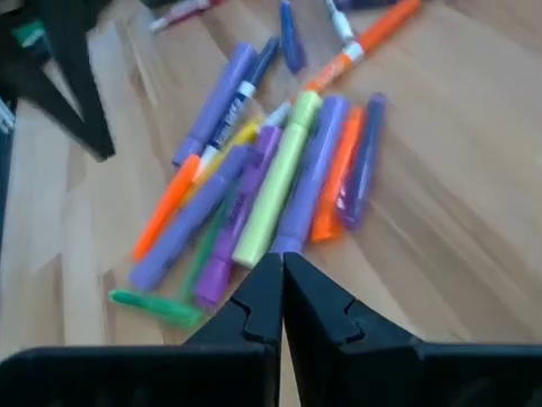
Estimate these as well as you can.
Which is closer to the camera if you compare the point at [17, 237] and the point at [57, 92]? point at [57, 92]
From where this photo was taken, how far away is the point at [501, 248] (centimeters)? 16.4
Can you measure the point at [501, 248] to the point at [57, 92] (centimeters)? 20.8
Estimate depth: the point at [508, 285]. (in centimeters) 15.7
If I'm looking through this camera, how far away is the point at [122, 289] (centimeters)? 26.2
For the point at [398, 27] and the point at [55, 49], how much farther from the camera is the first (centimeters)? 9.7
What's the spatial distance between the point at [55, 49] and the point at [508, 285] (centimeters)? 21.6
